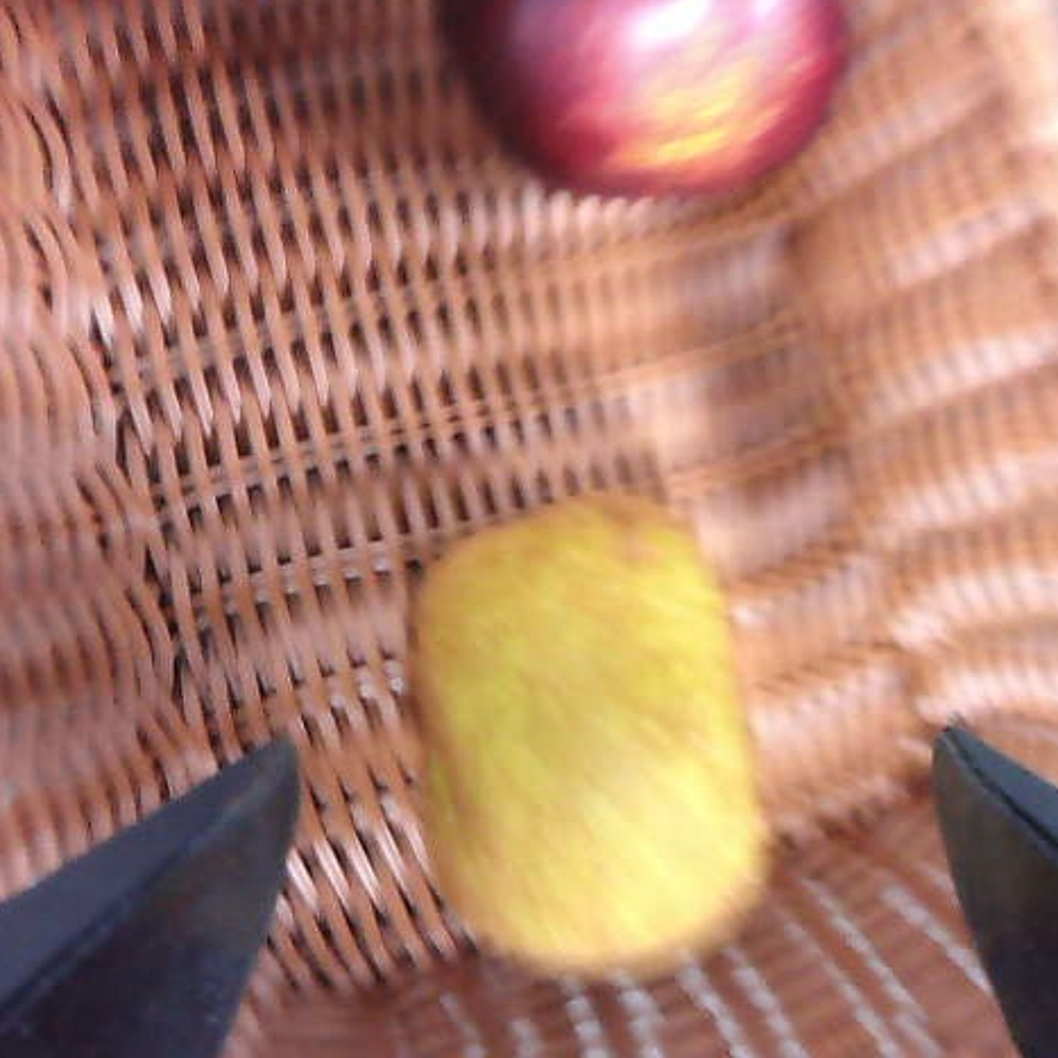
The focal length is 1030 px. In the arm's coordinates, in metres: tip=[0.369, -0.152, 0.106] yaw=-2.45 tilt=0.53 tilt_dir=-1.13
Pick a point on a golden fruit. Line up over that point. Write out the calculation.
Golden fruit: at (585, 730)
Going straight down, the gripper lands at: (609, 751)
Gap right in the image: about -0.003 m
Gap up in the image: about 0.003 m
Image right, in the arm's axes = (cos(yaw), sin(yaw)) = (cos(-2.45), sin(-2.45)) = (-0.770, -0.638)
Image up, in the arm's axes = (-sin(yaw), cos(yaw)) = (0.638, -0.770)
Move = gap right * image right + gap up * image up = -0.003 * (-0.770, -0.638) + 0.003 * (0.638, -0.770) = (0.004, 0.000) m
New position = tip + move = (0.369, -0.152) + (0.004, 0.000) = (0.373, -0.152) m
Length of the move = sqrt(0.004^2 + 0.000^2) = 0.004 m
Lined up to begin with (within 0.02 m)? 0.004 < 0.02, so yes
